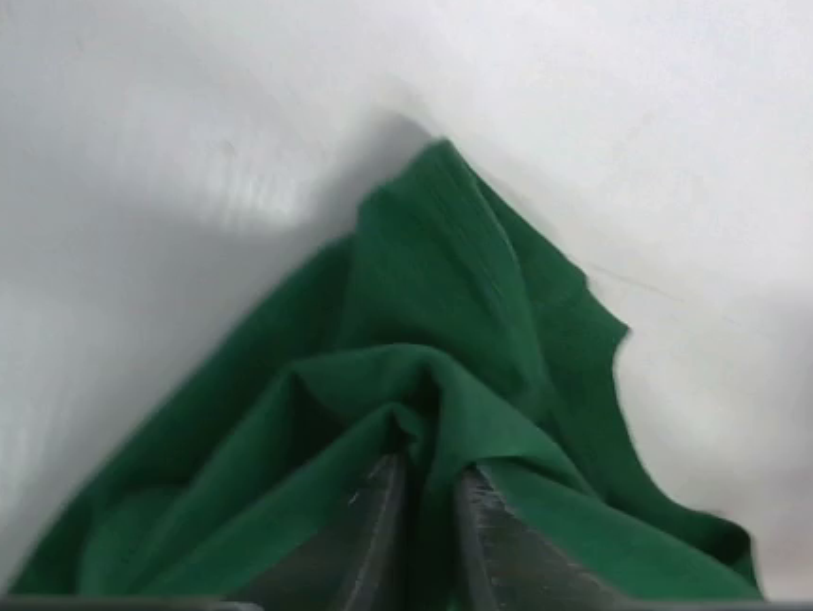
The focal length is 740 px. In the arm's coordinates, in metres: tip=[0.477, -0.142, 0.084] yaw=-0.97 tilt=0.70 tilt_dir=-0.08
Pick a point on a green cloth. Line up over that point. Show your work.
Green cloth: pixel (437, 335)
Going straight down, the gripper lands at: (427, 471)
Offset right in the image ≈ 0.017 m
Offset up in the image ≈ 0.019 m
Image right, in the arm's axes = (cos(yaw), sin(yaw)) = (cos(-0.97), sin(-0.97)) = (0.565, -0.825)
Image up, in the arm's axes = (-sin(yaw), cos(yaw)) = (0.825, 0.565)
Move = offset right × image right + offset up × image up = 0.017 × (0.565, -0.825) + 0.019 × (0.825, 0.565) = (0.025, -0.003) m
Goal = tip + move = (0.477, -0.142) + (0.025, -0.003) = (0.502, -0.145) m
Length of the move = √(0.025² + (-0.003)²) = 0.025 m
Already lined up (within 0.02 m)? 0.025 ≥ 0.02, so no
